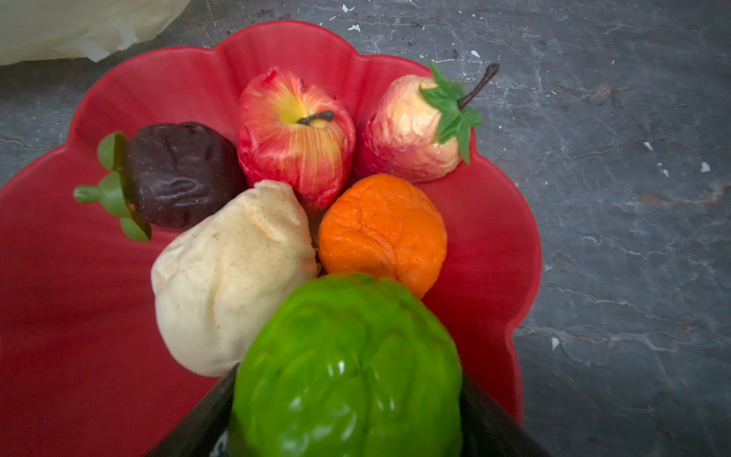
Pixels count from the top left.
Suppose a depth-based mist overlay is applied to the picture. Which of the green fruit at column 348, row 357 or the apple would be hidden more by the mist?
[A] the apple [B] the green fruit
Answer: [A] the apple
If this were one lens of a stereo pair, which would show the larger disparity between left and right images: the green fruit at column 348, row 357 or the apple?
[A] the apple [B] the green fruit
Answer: [B] the green fruit
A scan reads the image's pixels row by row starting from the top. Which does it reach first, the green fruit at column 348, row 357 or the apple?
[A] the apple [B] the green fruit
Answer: [A] the apple
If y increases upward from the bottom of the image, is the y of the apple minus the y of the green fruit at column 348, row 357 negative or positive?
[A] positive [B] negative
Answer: [A] positive
